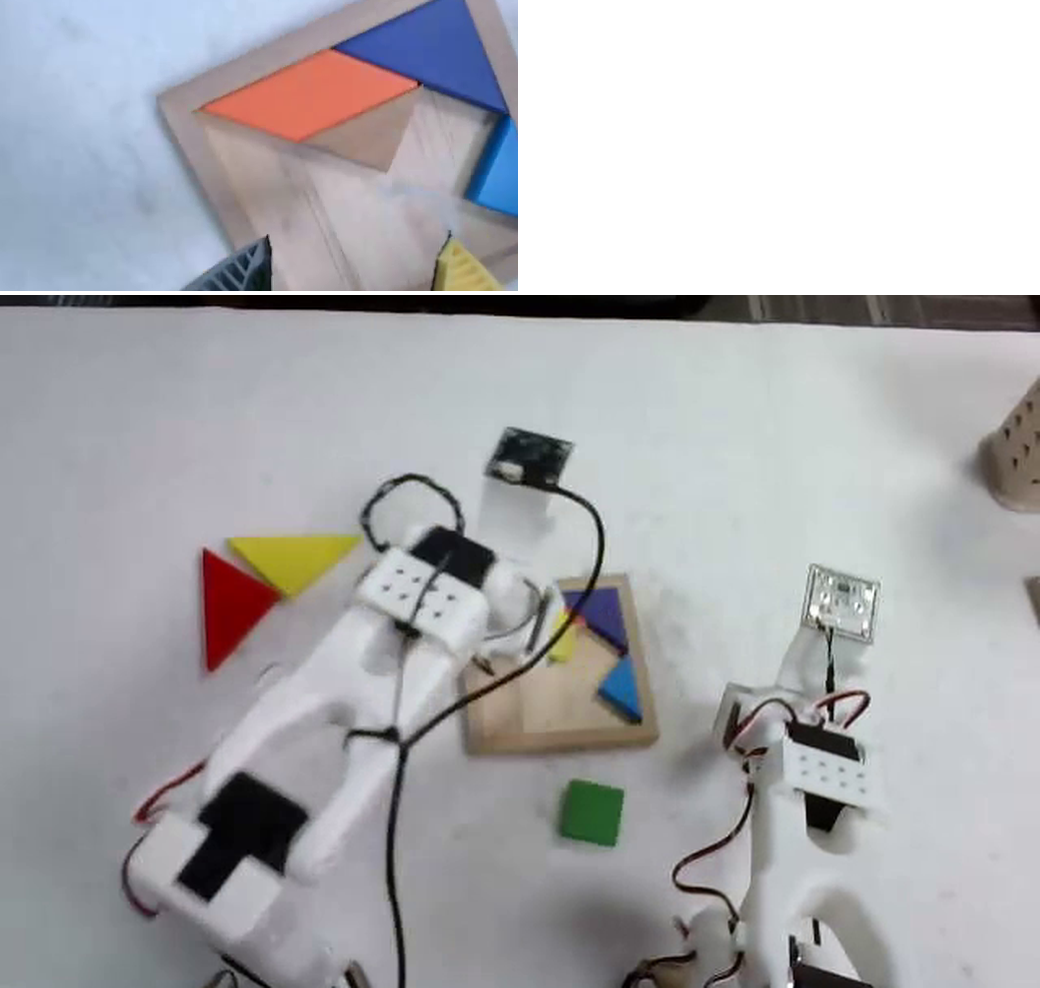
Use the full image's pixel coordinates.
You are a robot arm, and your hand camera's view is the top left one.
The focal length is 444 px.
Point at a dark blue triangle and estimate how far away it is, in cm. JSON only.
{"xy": [431, 48], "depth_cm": 15.1}
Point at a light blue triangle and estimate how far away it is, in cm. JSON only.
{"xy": [509, 180], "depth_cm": 16.0}
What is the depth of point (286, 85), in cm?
15.2
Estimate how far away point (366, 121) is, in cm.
15.4
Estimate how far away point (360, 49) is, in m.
0.15
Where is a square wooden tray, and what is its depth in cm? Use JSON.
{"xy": [184, 127], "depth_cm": 15.6}
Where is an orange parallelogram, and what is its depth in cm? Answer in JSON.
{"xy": [312, 92], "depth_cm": 15.2}
